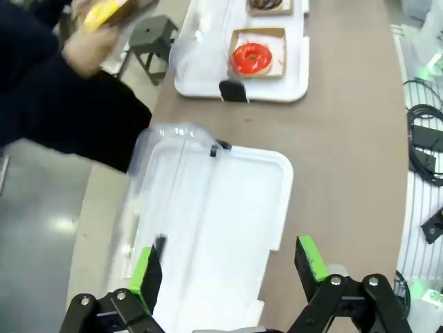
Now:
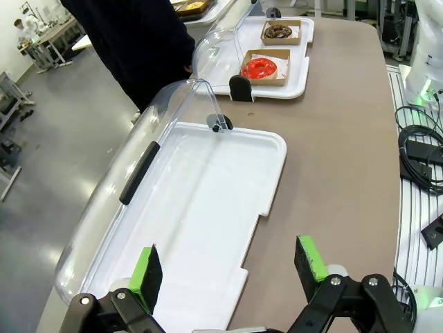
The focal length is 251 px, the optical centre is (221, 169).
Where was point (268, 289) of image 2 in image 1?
[283, 312]
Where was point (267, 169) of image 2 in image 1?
[273, 196]
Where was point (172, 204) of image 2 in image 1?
[181, 238]
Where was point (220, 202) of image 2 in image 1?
[229, 234]
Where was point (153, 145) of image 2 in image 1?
[159, 241]
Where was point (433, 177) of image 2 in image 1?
[436, 169]
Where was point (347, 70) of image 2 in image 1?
[352, 51]
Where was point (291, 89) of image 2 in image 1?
[292, 86]
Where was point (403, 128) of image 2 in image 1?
[409, 109]
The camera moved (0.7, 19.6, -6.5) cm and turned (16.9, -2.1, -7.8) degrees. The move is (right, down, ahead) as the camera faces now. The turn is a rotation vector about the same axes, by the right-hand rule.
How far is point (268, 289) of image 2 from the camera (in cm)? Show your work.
Same point in image 1: (283, 312)
Lens distortion: too large to triangulate
Estimated depth ≈ 37.6 cm
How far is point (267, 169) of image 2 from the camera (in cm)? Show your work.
Same point in image 1: (273, 196)
Lens distortion: small
With the camera's turn undone = (273, 196) rotated by (-16.9, 2.1, 7.8) degrees = (278, 285)
Parallax in y = 285 − 169 = 116 px
Pixels from centre = 285 − 169 = 116 px
Depth = (focal length × move down − pixels from centre × move ahead) ÷ parallax = (251 × 19.6 − 116 × (-6.5)) ÷ 116 = (4919.6 − (-754)) ÷ 116 = 5673.6 ÷ 116 = 48.9 cm
